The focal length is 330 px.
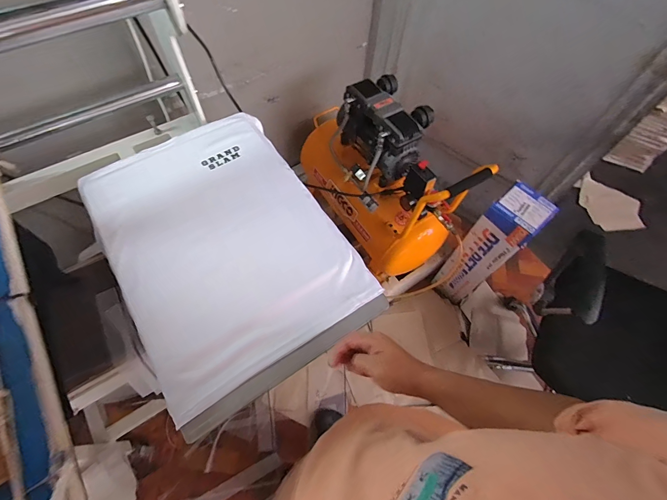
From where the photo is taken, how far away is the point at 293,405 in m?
1.348

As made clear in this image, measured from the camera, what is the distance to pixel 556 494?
194 millimetres

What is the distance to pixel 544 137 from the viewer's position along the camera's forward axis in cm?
116.2

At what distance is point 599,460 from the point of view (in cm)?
20.7

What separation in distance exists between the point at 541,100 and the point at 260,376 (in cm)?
123.5

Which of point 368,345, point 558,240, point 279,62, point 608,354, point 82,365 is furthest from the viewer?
point 558,240

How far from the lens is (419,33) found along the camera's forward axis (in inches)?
46.28

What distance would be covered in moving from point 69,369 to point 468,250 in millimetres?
1212

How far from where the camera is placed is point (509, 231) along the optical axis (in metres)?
1.044

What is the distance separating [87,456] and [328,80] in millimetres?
1504

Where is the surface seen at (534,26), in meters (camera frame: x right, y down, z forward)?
(0.646, -0.720, 1.049)

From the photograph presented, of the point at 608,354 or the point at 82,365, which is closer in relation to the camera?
the point at 82,365

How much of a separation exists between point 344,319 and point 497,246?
77.5 cm

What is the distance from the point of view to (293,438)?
4.092 ft

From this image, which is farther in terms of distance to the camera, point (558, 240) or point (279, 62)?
point (558, 240)

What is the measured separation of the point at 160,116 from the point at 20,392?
0.839 m

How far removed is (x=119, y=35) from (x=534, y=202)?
126.8 centimetres

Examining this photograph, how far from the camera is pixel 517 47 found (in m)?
1.148

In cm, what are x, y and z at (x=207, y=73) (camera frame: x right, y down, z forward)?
(-39.7, -55.7, 102.8)

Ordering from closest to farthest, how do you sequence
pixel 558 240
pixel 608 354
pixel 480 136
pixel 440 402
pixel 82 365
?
pixel 440 402, pixel 82 365, pixel 608 354, pixel 480 136, pixel 558 240

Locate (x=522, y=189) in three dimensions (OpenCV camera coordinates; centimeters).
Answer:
(62.4, -19.9, 107.4)

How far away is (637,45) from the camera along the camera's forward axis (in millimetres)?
828

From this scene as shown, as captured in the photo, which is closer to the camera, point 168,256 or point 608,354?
point 168,256
